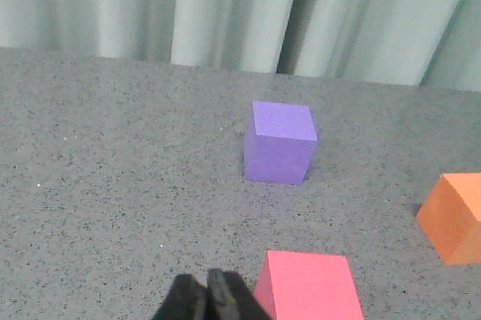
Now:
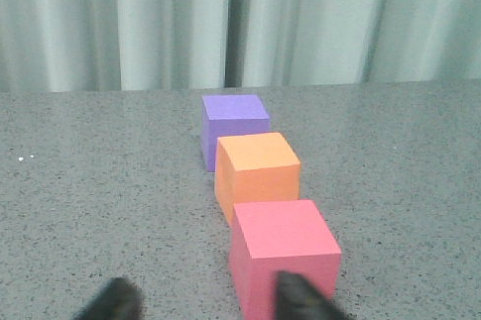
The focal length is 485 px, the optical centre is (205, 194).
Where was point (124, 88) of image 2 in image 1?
[173, 61]
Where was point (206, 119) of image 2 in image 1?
[253, 131]
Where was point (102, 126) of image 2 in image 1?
[147, 108]
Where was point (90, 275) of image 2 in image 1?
[121, 288]
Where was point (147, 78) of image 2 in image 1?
[198, 53]
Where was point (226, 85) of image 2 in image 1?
[278, 70]
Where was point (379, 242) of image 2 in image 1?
[404, 291]
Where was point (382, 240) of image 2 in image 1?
[407, 289]
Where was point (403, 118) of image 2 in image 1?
[456, 139]
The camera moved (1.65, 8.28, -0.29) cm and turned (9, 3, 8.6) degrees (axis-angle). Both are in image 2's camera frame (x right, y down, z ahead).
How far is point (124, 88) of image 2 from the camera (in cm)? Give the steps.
Match in image 1: (173, 61)
Lens distortion: small
Without the rotation = (173, 61) rotated by (-9, -3, -8.6) degrees = (135, 147)
Shift in y = 147 - 88 = 59 px
Pixels from centre = 147 - 194 = -47 px
Depth = (focal length * move down - pixels from centre * move ahead) / shift = (485 * 8.28 - (-47) * (-0.29)) / 59 = (4015.8 - 13.63) / 59 = 4002.17 / 59 = 67.8 cm
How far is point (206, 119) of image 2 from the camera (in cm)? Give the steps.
Match in image 1: (253, 131)
Lens distortion: small
Without the rotation = (253, 131) rotated by (-9, -3, -8.6) degrees = (223, 203)
Shift in y = 203 - 119 = 84 px
Pixels from centre = 203 - 194 = 9 px
Depth = (focal length * move down - pixels from centre * move ahead) / shift = (485 * 8.28 - 9 * (-0.29)) / 84 = (4015.8 - (-2.61)) / 84 = 4018.41 / 84 = 47.8 cm
